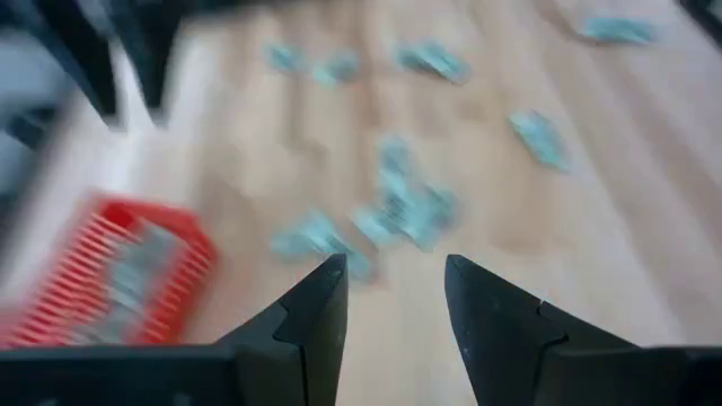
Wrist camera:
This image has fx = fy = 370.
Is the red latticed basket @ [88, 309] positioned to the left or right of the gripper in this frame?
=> Left
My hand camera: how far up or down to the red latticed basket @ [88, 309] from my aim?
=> 0.133 m down
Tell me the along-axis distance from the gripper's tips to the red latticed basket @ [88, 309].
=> 0.163 m
